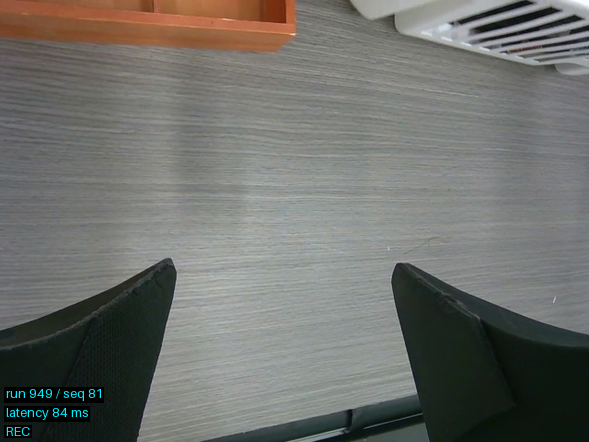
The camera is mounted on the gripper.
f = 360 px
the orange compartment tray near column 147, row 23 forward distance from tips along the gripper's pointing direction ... 14.6 cm
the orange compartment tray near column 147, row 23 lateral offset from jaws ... 8.3 cm to the left
